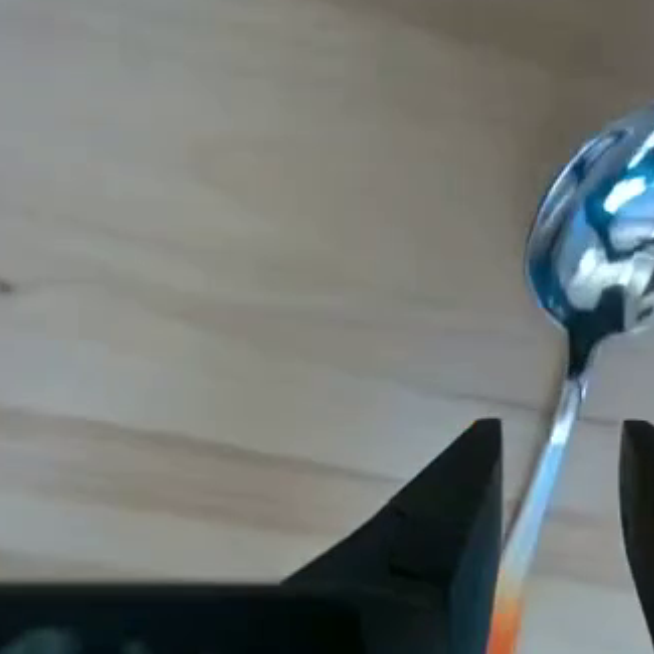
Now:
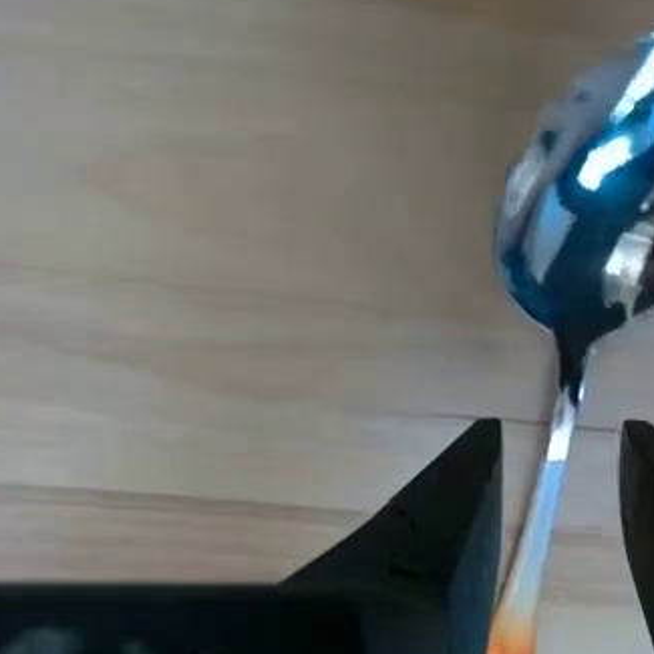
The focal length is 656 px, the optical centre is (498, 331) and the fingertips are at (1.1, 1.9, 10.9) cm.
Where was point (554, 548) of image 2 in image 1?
[549, 526]
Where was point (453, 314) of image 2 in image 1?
[479, 307]
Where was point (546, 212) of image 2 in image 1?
[573, 228]
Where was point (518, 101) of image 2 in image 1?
[557, 130]
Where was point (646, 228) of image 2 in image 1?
out of view
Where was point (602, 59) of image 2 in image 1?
[630, 110]
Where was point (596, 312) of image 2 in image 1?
[605, 317]
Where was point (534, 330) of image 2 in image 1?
[550, 326]
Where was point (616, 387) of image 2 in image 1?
[617, 383]
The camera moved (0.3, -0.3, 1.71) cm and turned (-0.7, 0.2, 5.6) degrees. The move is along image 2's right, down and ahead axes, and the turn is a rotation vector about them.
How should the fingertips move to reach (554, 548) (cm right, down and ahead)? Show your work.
In image 1: (549, 526)
Lens distortion: small
Without the rotation = (549, 526) rotated by (0.7, -0.2, -5.6) degrees = (565, 511)
Disparity in y = 511 - 548 = -37 px
Pixels from centre = 511 - 331 = 180 px
Depth = (focal length * move down - pixels from centre * move ahead) / disparity = (656 * (-0.3) - 180 * 1.71) / (-37) = (-196.8 - 307.8) / (-37) = -504.6 / (-37) = 13.6 cm
Right of the camera = (x - centre x) * depth / focal length = (554 - 498) * 13.6 / 656 = 1.2 cm
Down from the camera = (y - centre y) * depth / focal length = (548 - 331) * 13.6 / 656 = 4.5 cm
From the fingertips = (right, down, depth) - fingertips = (1.2, 4.5, 13.6) - (1.1, 1.9, 10.9) = (0.1, 2.6, 2.7) cm
Between the fingers? no
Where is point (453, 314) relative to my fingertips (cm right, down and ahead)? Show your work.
In image 1: (479, 307)
Lens distortion: small
Without the rotation = (479, 307) rotated by (0.7, -0.2, -5.6) degrees = (474, 301)
Disparity in x = 474 - 453 = 21 px
Pixels from centre = 474 - 498 = -24 px
Depth = (focal length * move right - pixels from centre * move ahead) / disparity = (656 * 0.3 - (-24) * 1.71) / 21 = (196.8 - (-41.04)) / 21 = 237.84 / 21 = 11.3 cm
Right of the camera = (x - centre x) * depth / focal length = (453 - 498) * 11.3 / 656 = -0.8 cm
Down from the camera = (y - centre y) * depth / focal length = (314 - 331) * 11.3 / 656 = -0.3 cm
From the fingertips = (right, down, depth) - fingertips = (-0.8, -0.3, 11.3) - (1.1, 1.9, 10.9) = (-1.9, -2.2, 0.4) cm
Between the fingers? no
